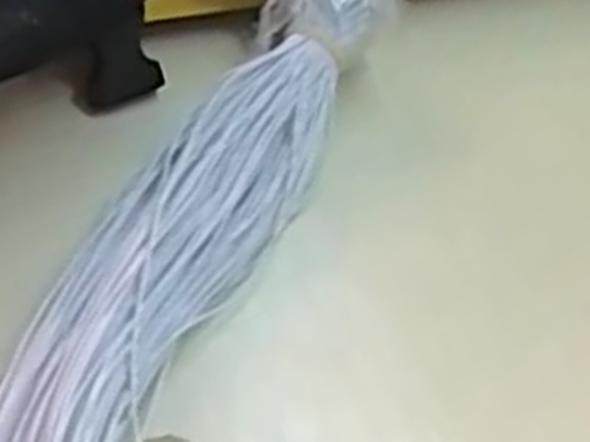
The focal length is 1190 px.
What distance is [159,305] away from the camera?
361 millimetres

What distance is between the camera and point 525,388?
0.396 m

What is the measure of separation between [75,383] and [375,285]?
12.0 cm

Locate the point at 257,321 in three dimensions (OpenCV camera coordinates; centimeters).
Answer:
(-1.2, 3.2, 38.9)

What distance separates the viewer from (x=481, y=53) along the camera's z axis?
47.4 centimetres

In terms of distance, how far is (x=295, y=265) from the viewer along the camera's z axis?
0.404 m

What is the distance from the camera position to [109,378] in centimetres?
33.7

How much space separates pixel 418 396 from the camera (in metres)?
0.387

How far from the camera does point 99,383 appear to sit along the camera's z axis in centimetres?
33.3

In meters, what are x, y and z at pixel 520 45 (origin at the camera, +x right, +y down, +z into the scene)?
(0.088, -0.069, 0.481)

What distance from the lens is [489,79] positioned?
466 millimetres

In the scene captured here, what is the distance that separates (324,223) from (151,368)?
9.2 centimetres

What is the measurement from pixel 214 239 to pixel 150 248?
28 millimetres

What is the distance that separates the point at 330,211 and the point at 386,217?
0.019 meters

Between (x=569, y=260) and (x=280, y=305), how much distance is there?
107 millimetres

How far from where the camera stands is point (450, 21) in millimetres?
480

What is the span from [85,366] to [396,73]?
18.2cm

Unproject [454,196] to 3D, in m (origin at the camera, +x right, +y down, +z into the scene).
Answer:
(0.056, -0.009, 0.436)
